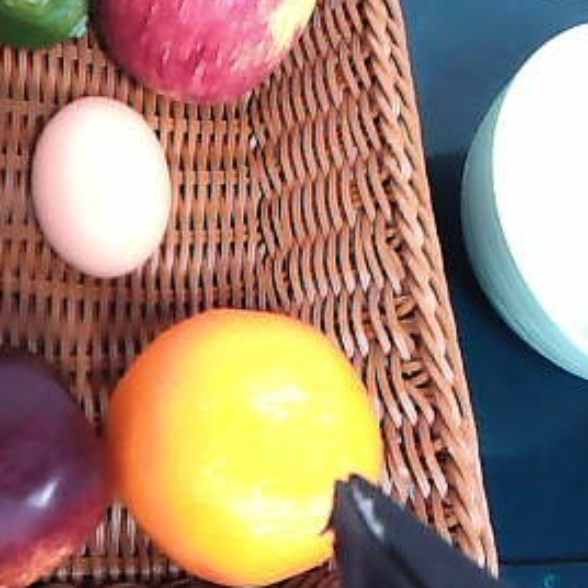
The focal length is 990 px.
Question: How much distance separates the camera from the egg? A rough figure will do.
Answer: The egg is at a depth of 30 centimetres.

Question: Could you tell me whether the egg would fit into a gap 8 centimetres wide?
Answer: Yes.

